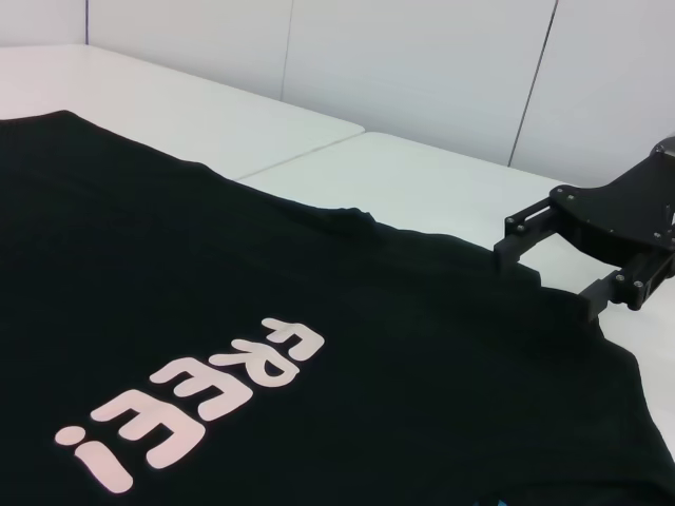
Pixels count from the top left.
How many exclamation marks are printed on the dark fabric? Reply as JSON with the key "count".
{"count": 1}
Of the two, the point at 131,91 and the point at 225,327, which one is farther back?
point at 131,91
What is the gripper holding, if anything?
Nothing, its jaws are open and empty.
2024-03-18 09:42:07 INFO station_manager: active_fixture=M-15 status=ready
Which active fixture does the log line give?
The log line gives the active fixture as M-15.
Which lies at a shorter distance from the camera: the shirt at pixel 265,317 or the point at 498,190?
shirt at pixel 265,317
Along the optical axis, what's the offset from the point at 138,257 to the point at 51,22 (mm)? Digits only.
572
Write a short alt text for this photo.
A black gripper hovers over dark fabric with pale lettering, spread out on a white surface.
